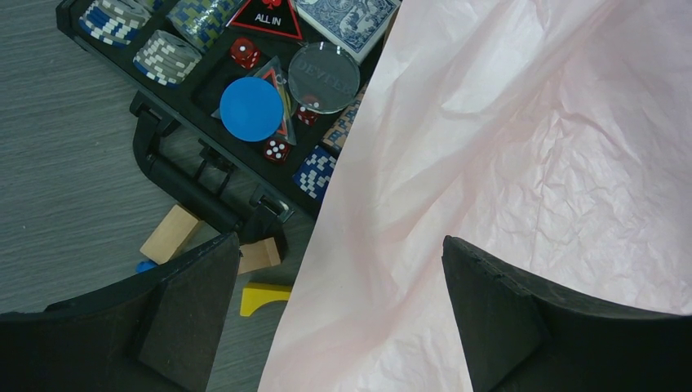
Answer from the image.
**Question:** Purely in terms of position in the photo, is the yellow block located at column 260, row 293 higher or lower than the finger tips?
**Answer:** In the photo, the yellow block located at column 260, row 293 appears lower than the finger tips.

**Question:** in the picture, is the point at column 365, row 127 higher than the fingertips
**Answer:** Yes.

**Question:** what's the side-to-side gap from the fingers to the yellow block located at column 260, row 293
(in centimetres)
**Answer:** Best guess: 7.0 centimetres to the left.

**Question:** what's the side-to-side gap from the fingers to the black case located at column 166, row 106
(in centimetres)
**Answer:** Best guess: 13.6 centimetres to the left.

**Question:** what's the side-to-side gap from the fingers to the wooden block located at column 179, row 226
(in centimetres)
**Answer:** Best guess: 13.9 centimetres to the left.

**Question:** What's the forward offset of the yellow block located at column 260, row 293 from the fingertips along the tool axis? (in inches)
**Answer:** Something like 2.0 inches.

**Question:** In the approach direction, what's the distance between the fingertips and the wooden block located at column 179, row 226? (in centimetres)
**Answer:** The wooden block located at column 179, row 226: 9.3 centimetres.

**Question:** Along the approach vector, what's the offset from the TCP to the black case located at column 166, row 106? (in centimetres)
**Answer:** 14.9 centimetres or so.

